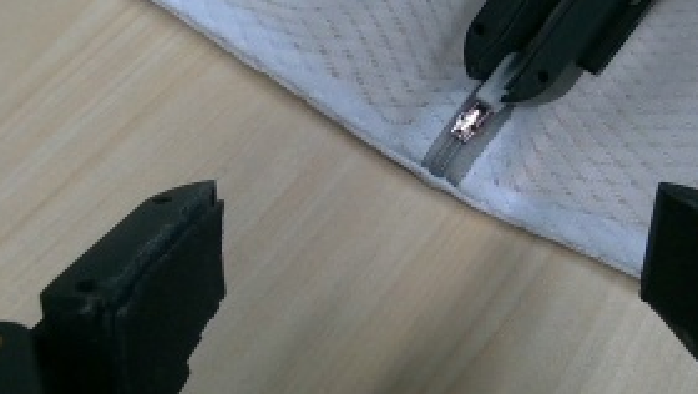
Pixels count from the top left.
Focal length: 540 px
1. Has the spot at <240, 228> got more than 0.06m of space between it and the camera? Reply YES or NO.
YES.
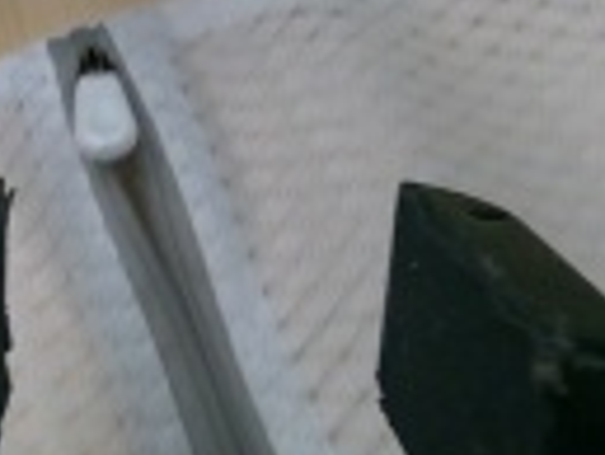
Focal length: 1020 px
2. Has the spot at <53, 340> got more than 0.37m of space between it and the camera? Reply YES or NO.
NO.
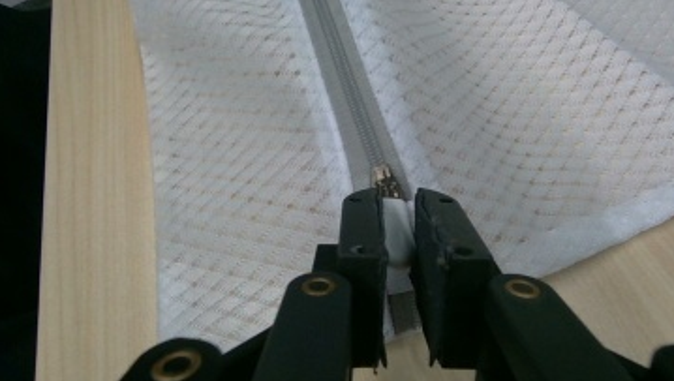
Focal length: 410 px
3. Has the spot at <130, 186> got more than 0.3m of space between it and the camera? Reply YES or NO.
NO.
